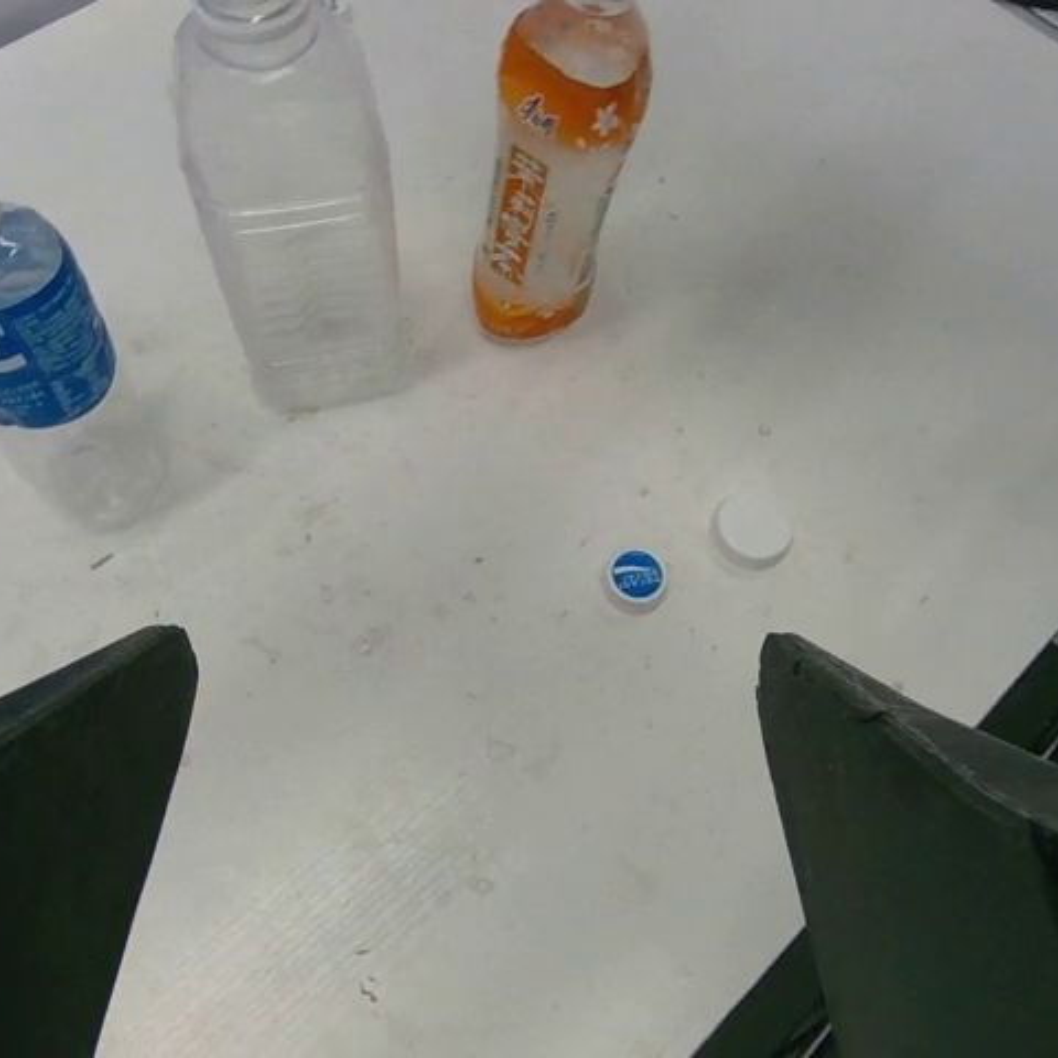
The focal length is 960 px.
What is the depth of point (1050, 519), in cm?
50.4
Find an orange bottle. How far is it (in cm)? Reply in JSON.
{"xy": [571, 67], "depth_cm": 36.2}
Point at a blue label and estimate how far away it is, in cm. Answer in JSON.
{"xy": [20, 358], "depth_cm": 34.8}
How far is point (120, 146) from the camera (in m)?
0.581
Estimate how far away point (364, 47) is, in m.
0.626
